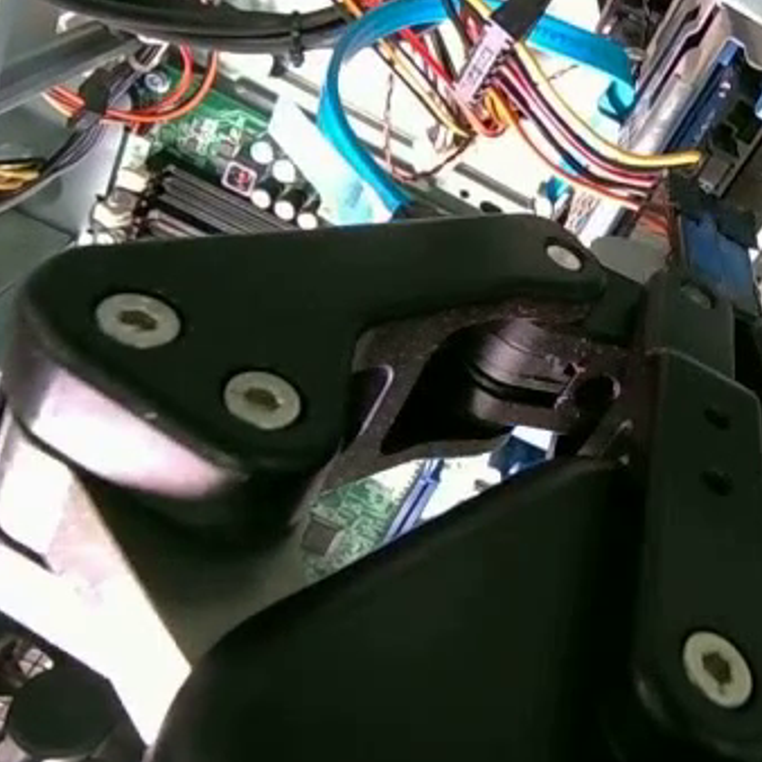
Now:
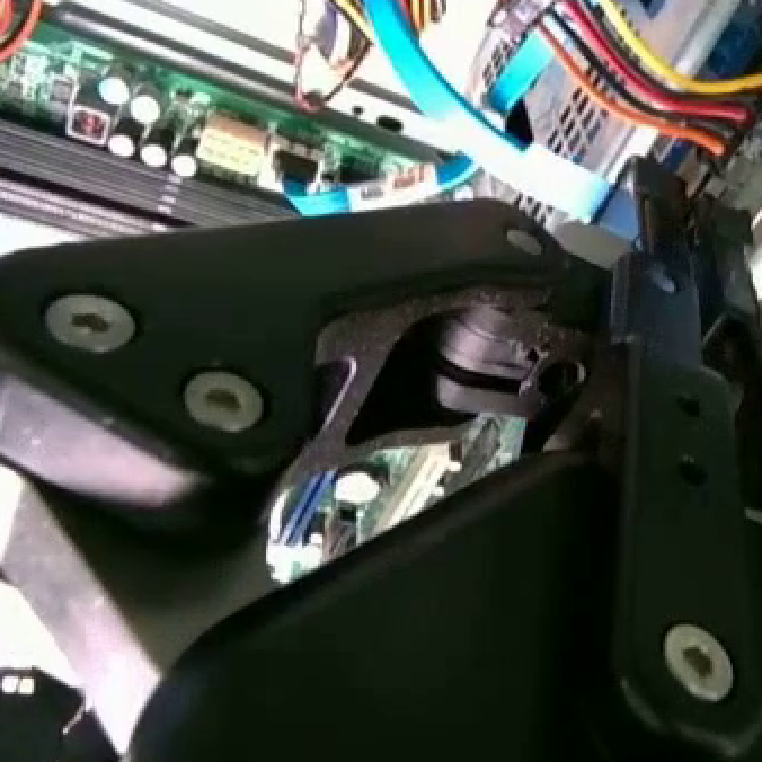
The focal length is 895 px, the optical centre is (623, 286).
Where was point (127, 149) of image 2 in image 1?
[264, 202]
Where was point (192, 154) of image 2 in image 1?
[314, 212]
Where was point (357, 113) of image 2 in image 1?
[463, 196]
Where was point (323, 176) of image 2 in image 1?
hidden
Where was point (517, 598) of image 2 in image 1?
on the gripper
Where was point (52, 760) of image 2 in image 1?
[103, 736]
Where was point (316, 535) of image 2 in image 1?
hidden
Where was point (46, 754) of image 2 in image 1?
[99, 729]
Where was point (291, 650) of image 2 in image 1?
on the gripper
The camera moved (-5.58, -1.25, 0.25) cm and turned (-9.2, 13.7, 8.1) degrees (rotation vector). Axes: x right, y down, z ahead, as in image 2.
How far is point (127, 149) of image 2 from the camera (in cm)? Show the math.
Match in image 1: (264, 202)
Lens distortion: small
Without the rotation = (264, 202) rotated by (9.2, -13.7, -8.1) degrees = (-52, 108)
Parallax in x = -52 - 127 = -179 px
Pixels from centre = -52 - 623 = -675 px
Depth = (focal length · move right - pixels from centre · move ahead) / parallax = (895 · (-5.58) - (-675) · 0.25) / (-179) = (-4994.1 - (-168.75)) / (-179) = -4825.35 / (-179) = 27.0 cm
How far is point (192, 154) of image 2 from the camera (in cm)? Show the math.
Match in image 1: (314, 212)
Lens distortion: small
Without the rotation = (314, 212) rotated by (9.2, -13.7, -8.1) degrees = (16, 113)
Parallax in x = 16 - 192 = -176 px
Pixels from centre = 16 - 623 = -607 px
Depth = (focal length · move right - pixels from centre · move ahead) / parallax = (895 · (-5.58) - (-607) · 0.25) / (-176) = (-4994.1 - (-151.75)) / (-176) = -4842.35 / (-176) = 27.5 cm
